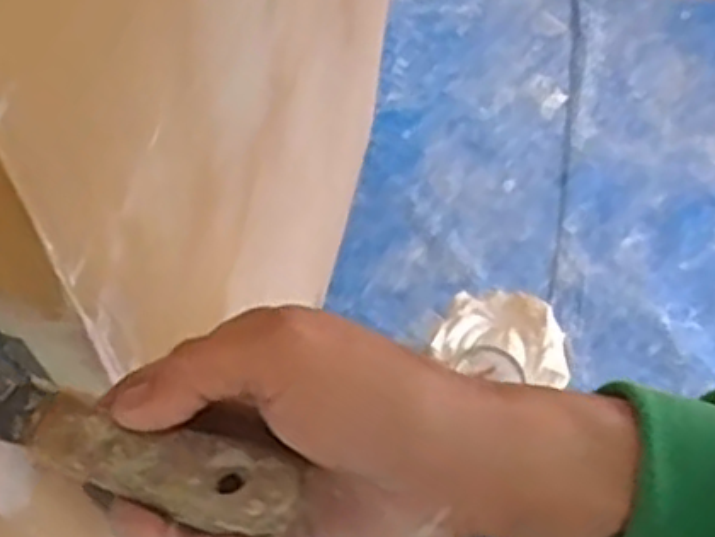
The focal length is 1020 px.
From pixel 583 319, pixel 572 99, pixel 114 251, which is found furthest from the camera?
pixel 572 99

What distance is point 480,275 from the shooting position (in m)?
1.615

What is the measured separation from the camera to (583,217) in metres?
1.674

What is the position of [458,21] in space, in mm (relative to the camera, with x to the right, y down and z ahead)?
(178, -434, 1813)

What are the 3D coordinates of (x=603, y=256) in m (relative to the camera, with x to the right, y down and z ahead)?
(0.388, -0.019, 1.642)

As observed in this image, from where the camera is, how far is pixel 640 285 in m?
1.621

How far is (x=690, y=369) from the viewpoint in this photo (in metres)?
1.575

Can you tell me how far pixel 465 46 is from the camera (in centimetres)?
179.9

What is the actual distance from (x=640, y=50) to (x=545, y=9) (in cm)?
18.2

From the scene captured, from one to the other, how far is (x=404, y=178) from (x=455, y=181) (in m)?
0.087

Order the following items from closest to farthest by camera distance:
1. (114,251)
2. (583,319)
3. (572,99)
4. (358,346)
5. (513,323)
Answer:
1. (358,346)
2. (114,251)
3. (513,323)
4. (583,319)
5. (572,99)

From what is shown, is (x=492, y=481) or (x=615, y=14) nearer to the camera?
(x=492, y=481)

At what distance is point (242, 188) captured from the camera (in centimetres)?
61.1

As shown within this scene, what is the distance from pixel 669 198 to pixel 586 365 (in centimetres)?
34.3

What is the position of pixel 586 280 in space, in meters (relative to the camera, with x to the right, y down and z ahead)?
(0.354, 0.019, 1.608)

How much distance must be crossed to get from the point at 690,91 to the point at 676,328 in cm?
46.0

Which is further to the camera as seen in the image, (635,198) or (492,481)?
(635,198)

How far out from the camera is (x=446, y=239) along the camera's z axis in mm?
1631

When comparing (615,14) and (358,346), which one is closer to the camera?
(358,346)

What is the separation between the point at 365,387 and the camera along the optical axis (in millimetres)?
293

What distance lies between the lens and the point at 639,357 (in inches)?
62.02

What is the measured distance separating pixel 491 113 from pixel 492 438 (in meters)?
1.499

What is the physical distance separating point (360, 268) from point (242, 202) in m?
0.977
